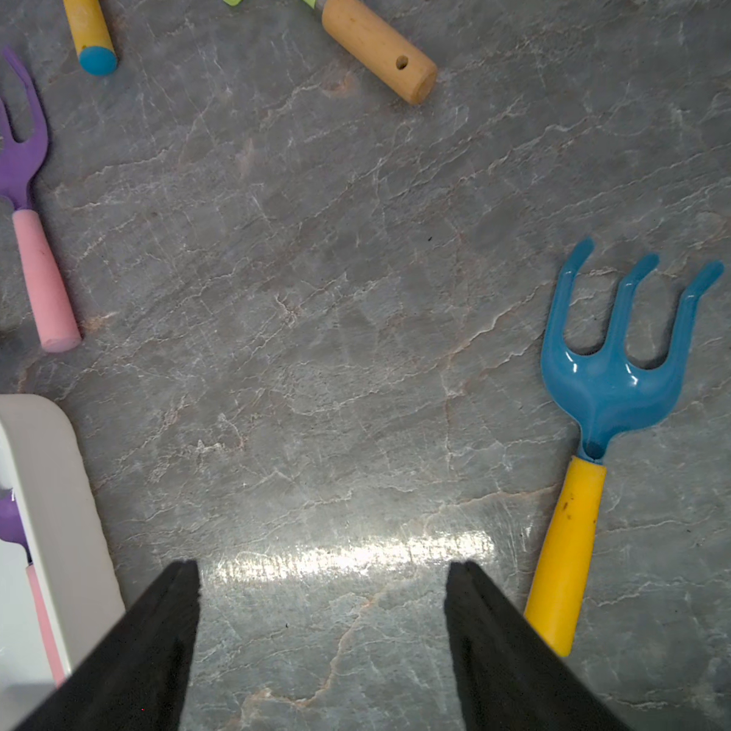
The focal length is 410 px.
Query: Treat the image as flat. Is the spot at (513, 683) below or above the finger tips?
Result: Below.
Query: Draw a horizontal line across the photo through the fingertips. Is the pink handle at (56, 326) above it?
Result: Yes.
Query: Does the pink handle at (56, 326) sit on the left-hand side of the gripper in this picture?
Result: Yes.
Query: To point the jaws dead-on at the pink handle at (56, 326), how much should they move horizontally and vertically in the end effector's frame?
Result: 19.2 centimeters left and 2.7 centimeters down.
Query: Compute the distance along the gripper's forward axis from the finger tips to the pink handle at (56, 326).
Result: Roughly 21.1 centimeters.
